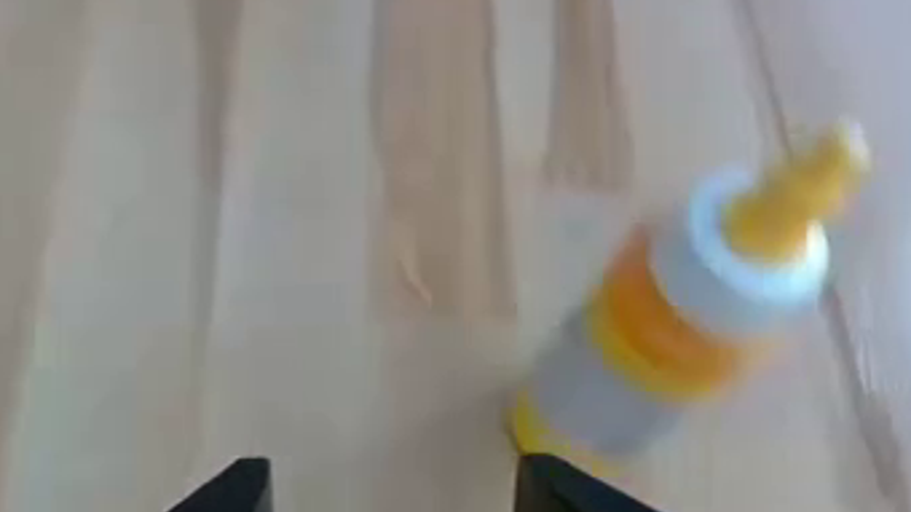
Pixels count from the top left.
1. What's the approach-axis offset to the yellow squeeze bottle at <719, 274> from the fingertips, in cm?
5.0
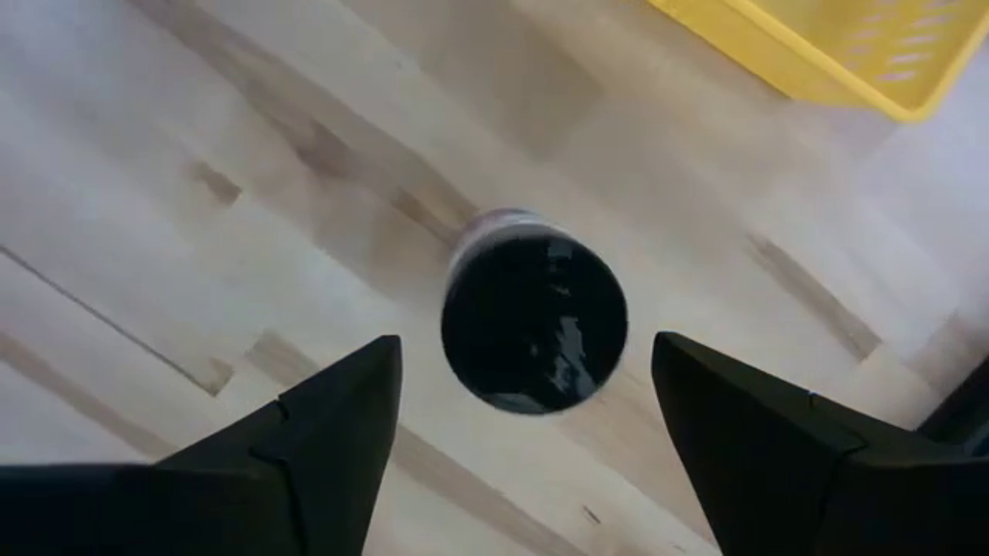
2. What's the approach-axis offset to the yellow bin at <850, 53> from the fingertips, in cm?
12.8
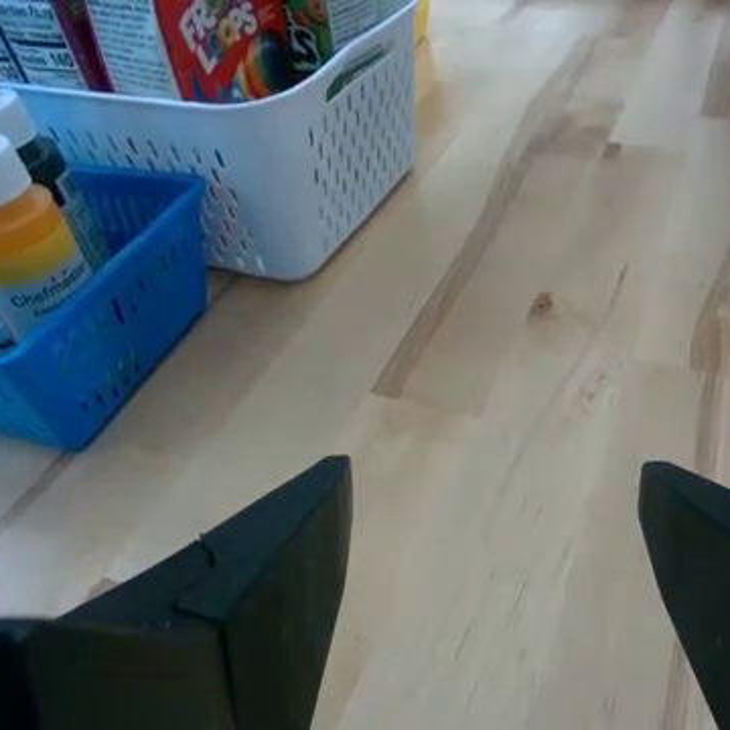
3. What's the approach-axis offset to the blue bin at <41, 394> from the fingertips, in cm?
9.5
